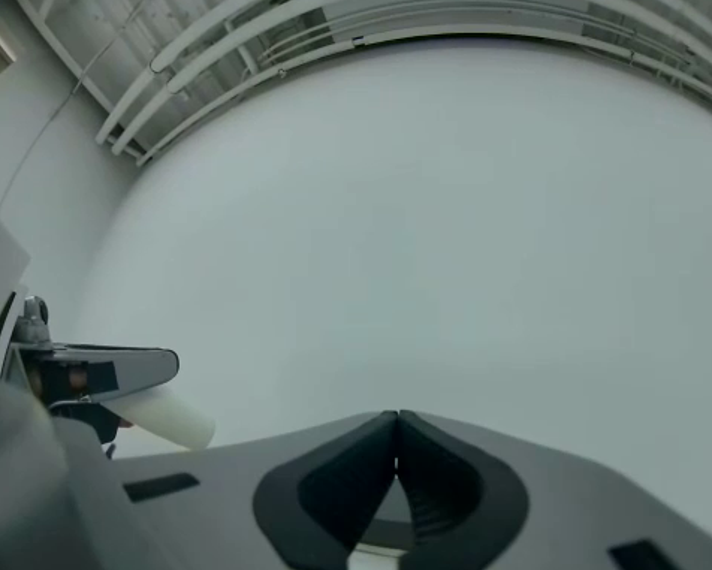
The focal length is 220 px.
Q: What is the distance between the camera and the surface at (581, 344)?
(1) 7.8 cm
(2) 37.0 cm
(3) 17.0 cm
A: 3
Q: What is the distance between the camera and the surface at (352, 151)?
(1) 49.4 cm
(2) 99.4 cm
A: 1
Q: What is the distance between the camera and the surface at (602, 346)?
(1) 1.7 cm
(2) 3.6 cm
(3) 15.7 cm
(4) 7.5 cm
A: 3
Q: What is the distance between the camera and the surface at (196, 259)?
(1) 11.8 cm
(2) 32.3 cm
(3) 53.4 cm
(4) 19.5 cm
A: 3
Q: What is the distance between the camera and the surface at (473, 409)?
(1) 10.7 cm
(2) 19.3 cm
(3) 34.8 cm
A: 2
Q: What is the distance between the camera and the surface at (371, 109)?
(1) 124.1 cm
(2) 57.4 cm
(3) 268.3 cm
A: 2
